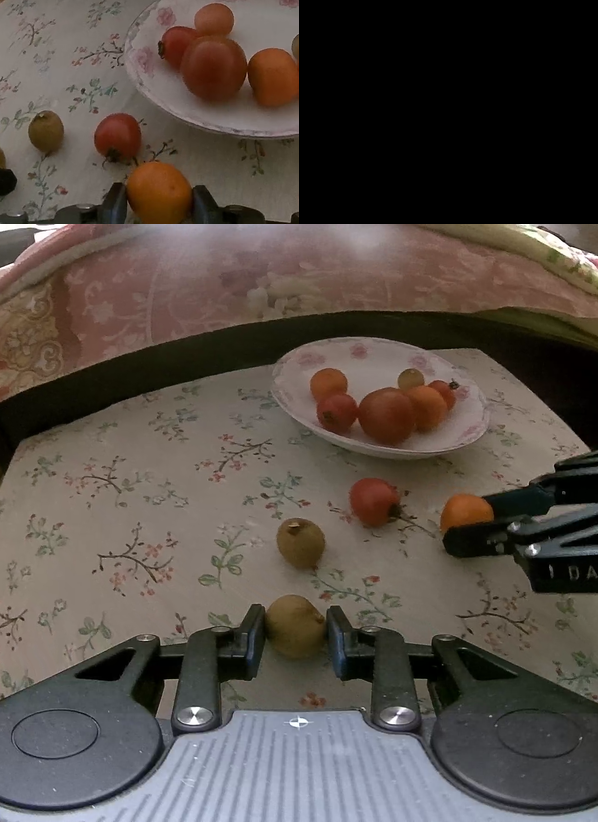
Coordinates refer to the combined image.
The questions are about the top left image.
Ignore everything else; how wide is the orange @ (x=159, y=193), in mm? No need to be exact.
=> 32 mm
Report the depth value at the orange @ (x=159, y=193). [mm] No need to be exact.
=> 133 mm.
